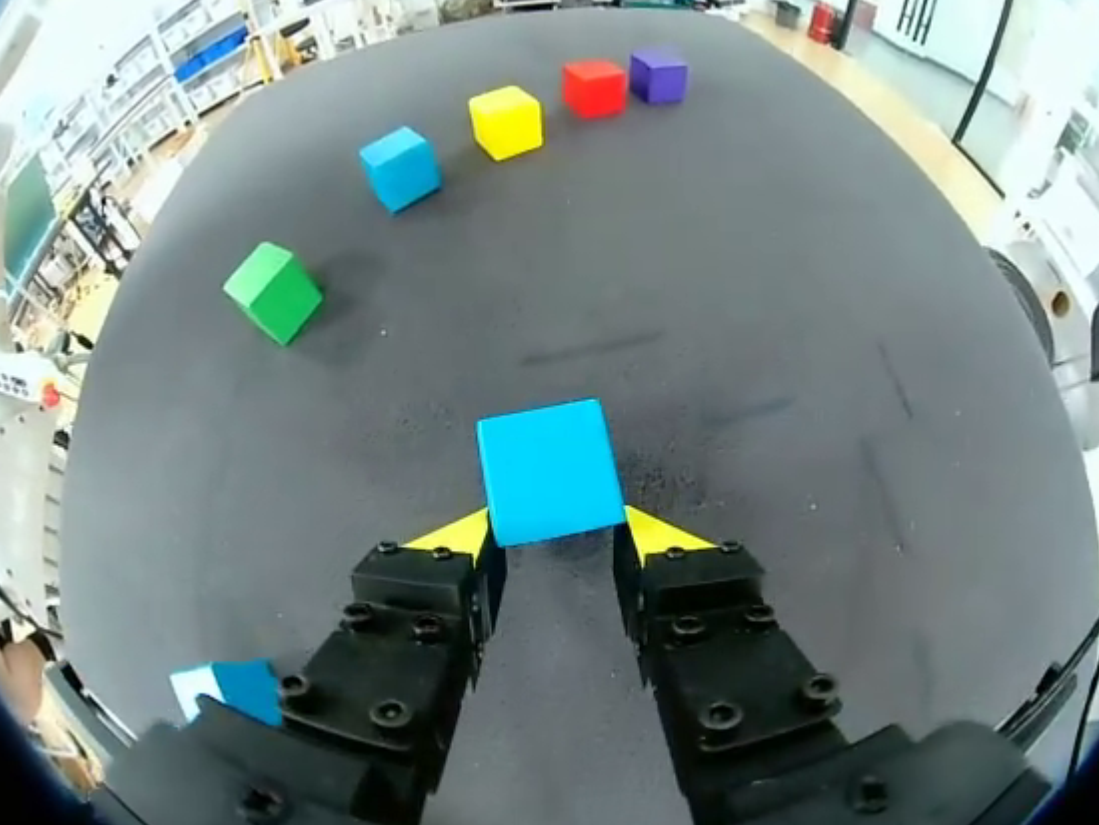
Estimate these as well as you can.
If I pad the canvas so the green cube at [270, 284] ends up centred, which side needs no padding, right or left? right
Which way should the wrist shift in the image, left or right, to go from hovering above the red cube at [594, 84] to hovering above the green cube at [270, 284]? left
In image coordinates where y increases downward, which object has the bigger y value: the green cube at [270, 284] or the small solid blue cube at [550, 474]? the small solid blue cube
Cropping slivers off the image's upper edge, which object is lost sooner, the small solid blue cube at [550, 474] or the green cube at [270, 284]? the green cube
